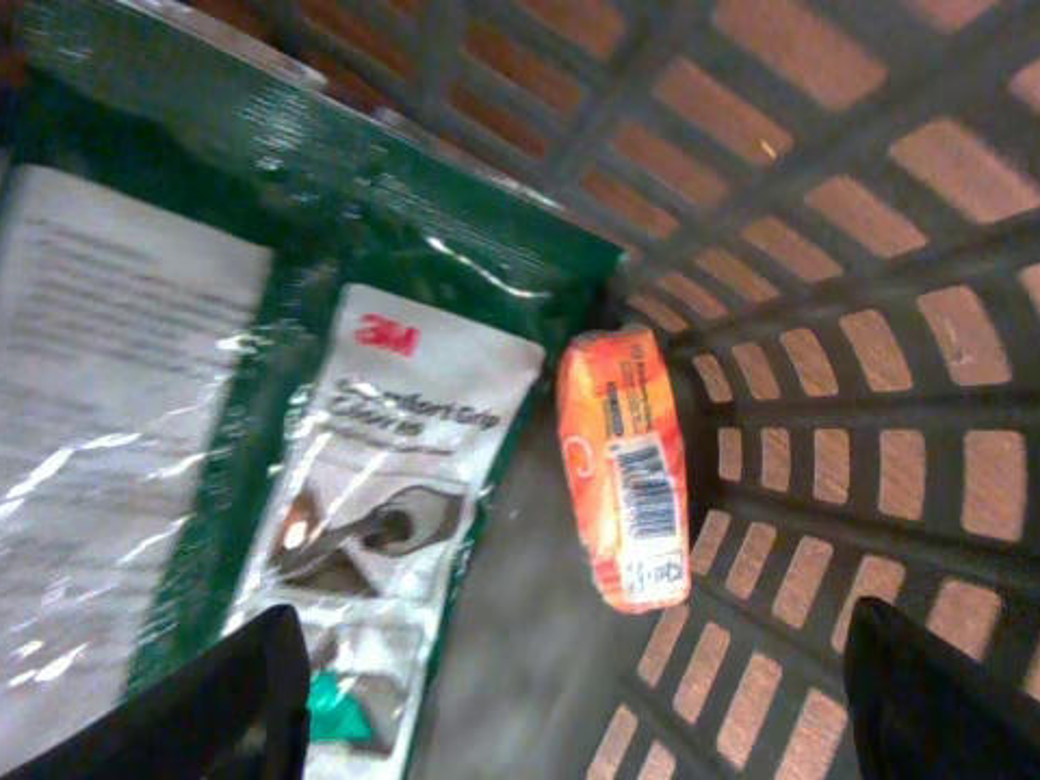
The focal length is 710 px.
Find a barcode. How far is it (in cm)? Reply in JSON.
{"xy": [648, 488], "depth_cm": 18.7}
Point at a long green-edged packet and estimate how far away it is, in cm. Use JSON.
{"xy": [278, 310], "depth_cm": 17.1}
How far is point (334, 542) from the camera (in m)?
0.195
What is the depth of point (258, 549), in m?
0.185
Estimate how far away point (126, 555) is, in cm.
16.9
